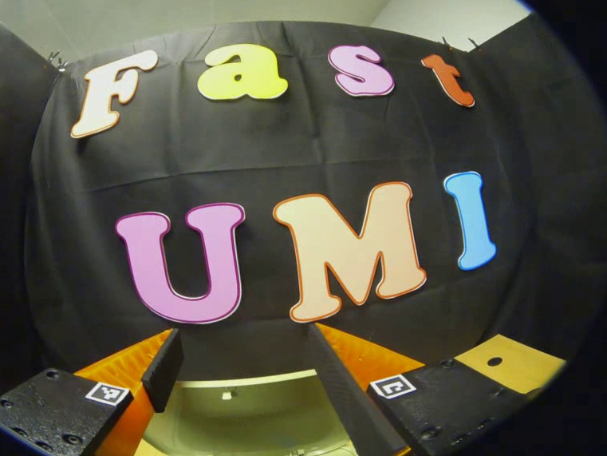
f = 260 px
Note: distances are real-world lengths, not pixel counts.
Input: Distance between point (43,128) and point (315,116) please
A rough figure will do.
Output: 80 centimetres
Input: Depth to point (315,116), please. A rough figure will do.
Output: 54 centimetres
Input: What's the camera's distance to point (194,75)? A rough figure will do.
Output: 50 centimetres
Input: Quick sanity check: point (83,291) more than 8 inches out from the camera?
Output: yes
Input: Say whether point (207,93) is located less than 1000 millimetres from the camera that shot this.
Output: yes
